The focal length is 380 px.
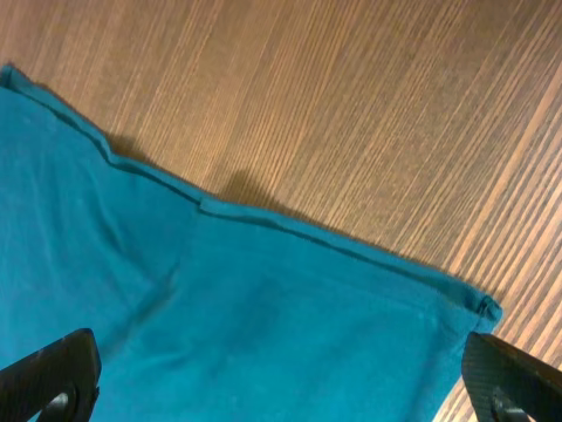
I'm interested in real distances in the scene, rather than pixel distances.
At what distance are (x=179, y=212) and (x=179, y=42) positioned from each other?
0.431 feet

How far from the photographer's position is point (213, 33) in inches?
11.14

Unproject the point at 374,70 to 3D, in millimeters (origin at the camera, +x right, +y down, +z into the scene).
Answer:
(60, -89, 241)

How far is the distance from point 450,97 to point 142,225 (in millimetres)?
243

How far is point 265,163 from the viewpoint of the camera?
0.27m

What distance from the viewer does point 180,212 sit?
295mm

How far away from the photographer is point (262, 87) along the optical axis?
269mm

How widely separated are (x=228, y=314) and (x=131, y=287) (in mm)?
92

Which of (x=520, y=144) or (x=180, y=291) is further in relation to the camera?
(x=180, y=291)

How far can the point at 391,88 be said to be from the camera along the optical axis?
0.24 meters

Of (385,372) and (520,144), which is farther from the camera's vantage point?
(385,372)

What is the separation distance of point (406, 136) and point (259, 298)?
0.15 meters

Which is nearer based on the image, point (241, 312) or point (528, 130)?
point (528, 130)

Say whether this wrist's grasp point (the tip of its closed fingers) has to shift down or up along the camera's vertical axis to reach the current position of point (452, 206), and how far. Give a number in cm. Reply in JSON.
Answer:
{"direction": "up", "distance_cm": 3.7}

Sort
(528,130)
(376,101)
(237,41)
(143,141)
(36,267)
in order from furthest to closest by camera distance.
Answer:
(36,267) → (143,141) → (237,41) → (376,101) → (528,130)

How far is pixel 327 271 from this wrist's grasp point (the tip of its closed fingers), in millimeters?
161

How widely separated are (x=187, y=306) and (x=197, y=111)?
0.15m

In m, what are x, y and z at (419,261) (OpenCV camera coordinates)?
(0.086, 0.031, 0.232)

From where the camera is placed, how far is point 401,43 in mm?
234

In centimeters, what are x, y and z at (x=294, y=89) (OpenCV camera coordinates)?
(0.9, -8.3, 26.1)

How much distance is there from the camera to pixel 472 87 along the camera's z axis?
22.0 centimetres

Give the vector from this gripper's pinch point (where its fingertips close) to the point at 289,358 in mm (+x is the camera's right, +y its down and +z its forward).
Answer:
(4, 68, 169)

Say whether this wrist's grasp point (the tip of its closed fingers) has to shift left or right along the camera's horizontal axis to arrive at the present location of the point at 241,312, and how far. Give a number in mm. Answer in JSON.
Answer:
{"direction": "left", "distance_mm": 30}

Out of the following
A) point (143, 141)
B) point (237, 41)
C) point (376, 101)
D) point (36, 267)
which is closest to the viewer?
point (376, 101)

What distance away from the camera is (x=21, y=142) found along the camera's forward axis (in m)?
0.36

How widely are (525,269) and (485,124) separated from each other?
0.09 m

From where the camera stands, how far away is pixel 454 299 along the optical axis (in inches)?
8.85
